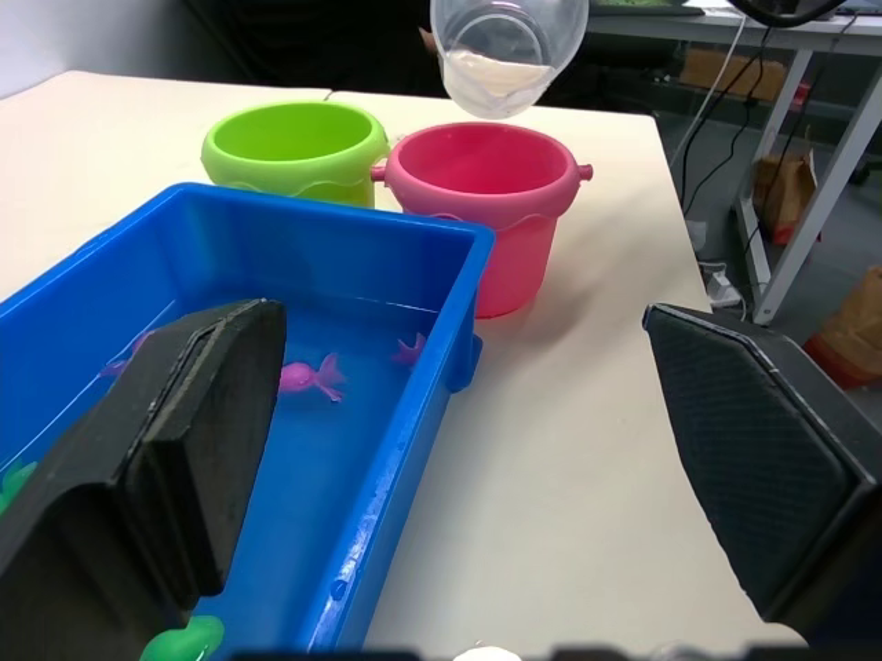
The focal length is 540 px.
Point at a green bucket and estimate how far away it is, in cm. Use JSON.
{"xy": [298, 148], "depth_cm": 39.4}
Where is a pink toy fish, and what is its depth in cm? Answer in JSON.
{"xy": [298, 378], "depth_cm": 27.7}
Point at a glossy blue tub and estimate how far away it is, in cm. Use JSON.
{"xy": [252, 241], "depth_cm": 32.4}
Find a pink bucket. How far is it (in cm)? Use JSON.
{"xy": [503, 178], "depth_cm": 36.6}
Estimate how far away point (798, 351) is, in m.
0.071
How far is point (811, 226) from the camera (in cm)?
133.0
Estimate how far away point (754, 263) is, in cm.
160.8
